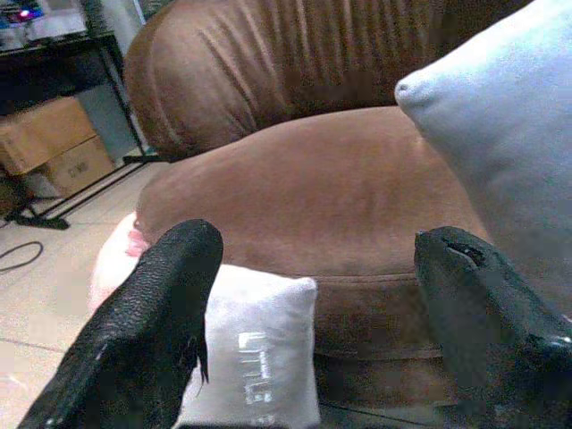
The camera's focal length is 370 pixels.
Farther one, pixel (152, 225) or pixel (543, 168)?
pixel (152, 225)

farther from camera: pixel (257, 376) than pixel (360, 359)?
no

From where this photo was taken, how far away is pixel (214, 20)? A rough figure will do.
around 30 inches

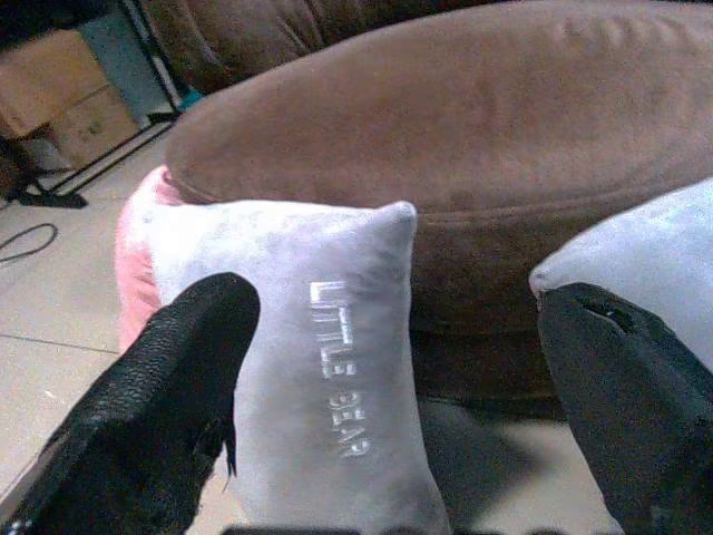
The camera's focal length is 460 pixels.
Farther one, pixel (374, 77) or pixel (236, 251)?
pixel (374, 77)

farther from camera: pixel (232, 258) than pixel (183, 295)?
yes

From where this photo was taken, how far away is pixel (634, 103)? A rough figure will do.
around 13 inches

